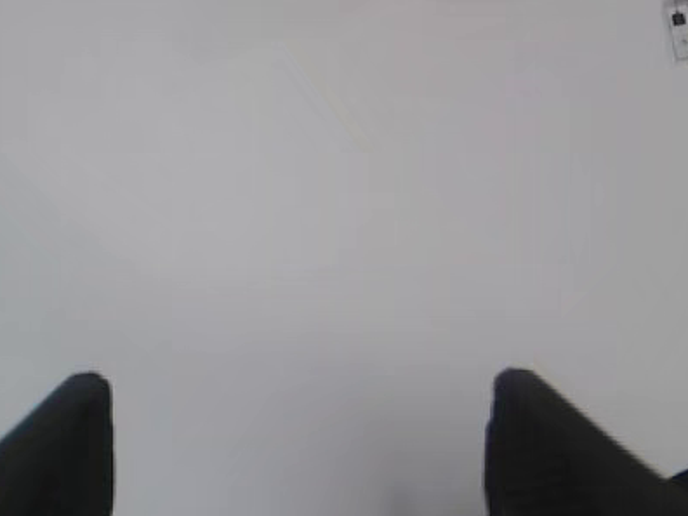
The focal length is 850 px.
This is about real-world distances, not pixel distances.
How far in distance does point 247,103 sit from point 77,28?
89 mm

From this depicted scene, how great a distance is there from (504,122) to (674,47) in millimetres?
81

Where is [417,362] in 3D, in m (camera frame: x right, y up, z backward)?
(0.032, -0.046, -0.384)

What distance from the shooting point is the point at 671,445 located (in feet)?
1.255

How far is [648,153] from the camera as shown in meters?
0.387

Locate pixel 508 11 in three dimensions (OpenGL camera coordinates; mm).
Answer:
(74, 112, -390)

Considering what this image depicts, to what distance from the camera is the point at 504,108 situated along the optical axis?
0.388 m

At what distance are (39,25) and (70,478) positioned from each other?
0.341 meters

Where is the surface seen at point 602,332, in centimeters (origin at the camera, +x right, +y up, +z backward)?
(11.1, -3.2, -38.4)

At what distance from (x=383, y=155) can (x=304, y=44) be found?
6.3 cm

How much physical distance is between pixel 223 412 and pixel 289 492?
45mm

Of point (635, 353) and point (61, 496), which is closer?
point (61, 496)

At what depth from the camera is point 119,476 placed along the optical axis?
0.383 metres

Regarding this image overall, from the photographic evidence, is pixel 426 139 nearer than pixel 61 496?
No

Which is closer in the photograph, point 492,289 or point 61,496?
point 61,496

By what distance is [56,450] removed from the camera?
0.309 ft

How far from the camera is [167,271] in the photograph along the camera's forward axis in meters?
0.386

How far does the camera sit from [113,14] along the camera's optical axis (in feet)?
1.281

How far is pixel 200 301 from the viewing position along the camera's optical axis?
385mm

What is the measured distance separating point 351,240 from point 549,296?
0.090 meters

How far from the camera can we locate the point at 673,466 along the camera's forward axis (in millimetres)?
382
